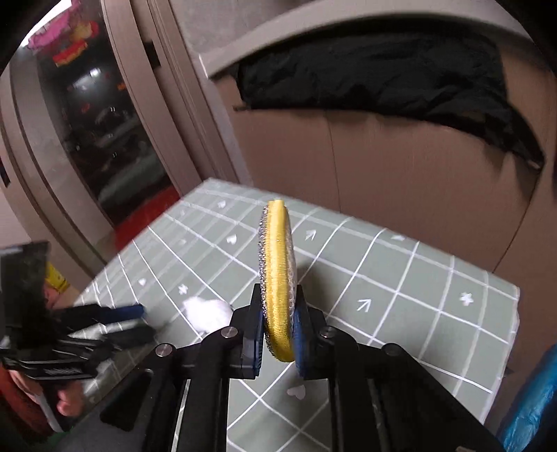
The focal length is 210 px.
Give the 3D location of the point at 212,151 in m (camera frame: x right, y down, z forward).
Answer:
(-0.258, -0.340, 0.784)

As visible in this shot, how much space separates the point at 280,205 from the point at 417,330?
0.513 feet

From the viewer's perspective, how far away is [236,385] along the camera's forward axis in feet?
0.506

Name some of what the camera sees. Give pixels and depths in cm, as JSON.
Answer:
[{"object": "tissue", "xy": [207, 309], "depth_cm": 22.3}]

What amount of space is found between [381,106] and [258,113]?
421 millimetres

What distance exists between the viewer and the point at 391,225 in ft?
1.467

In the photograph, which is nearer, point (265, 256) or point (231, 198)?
point (265, 256)

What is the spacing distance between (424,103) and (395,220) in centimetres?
27.0

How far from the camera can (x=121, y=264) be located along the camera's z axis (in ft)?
1.154

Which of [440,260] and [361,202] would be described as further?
[361,202]

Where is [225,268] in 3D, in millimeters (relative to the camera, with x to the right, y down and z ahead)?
(-65, 41, 263)

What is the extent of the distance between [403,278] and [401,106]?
10.82 inches

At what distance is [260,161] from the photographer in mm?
782

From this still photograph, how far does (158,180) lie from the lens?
107.8 centimetres

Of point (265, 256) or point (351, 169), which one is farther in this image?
point (351, 169)

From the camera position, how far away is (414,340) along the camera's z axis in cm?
13.5

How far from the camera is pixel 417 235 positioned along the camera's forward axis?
39.4 cm

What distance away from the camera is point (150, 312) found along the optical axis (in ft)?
0.791
